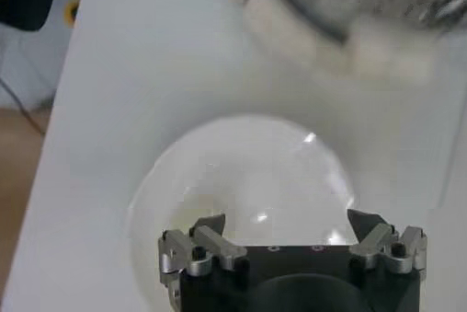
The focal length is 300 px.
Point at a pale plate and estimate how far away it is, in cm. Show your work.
Pixel: (244, 185)
Edges: (128, 213), (343, 170)
Size in pixels = sqrt((343 - 128)^2 + (213 - 170)^2) = 219 px
Actual size ≈ 28.8 cm
Depth = focal length * actual size / size in pixels = 300 * 28.8 / 219 = 39.5 cm
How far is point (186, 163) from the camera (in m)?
0.39
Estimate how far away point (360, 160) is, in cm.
46.7
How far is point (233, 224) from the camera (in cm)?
41.6
